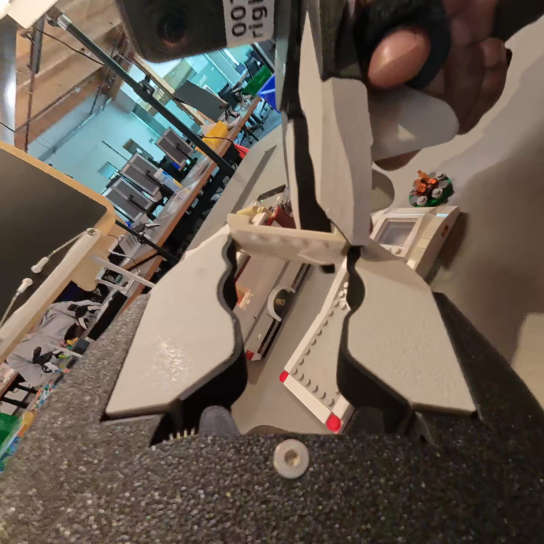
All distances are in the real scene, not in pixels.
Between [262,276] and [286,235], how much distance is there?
0.148 m

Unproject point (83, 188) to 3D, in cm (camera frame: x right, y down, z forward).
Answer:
(-32.3, -14.8, 53.3)

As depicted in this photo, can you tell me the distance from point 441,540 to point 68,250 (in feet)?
1.872

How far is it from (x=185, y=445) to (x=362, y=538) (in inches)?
1.22

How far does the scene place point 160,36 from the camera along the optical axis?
152 mm

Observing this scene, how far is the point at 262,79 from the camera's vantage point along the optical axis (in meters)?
2.595

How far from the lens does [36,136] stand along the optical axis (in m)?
5.089

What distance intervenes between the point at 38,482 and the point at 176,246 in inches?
75.74

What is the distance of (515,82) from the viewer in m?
0.215

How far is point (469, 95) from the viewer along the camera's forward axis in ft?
0.450

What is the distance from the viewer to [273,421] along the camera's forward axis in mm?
211

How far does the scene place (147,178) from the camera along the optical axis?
2.618 meters

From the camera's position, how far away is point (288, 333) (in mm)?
253

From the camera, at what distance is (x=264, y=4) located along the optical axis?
0.513 feet

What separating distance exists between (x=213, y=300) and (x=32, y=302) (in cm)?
47.3

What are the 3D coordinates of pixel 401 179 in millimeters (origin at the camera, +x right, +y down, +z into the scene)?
(118, -85, 254)

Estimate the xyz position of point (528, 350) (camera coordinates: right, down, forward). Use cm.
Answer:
(11.3, 3.4, 12.3)
